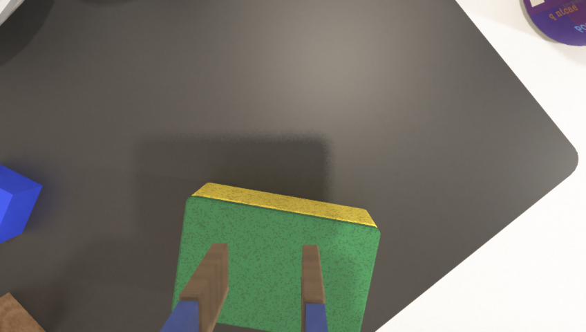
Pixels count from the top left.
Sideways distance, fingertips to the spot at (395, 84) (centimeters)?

right 6.2

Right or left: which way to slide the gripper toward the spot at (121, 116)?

left

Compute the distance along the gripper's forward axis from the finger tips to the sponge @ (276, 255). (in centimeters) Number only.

6.7

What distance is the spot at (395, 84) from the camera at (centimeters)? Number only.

22.2

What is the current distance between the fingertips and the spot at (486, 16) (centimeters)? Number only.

18.1

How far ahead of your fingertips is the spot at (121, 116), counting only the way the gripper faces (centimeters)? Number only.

10.7

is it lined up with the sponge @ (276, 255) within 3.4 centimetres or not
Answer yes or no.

Yes.

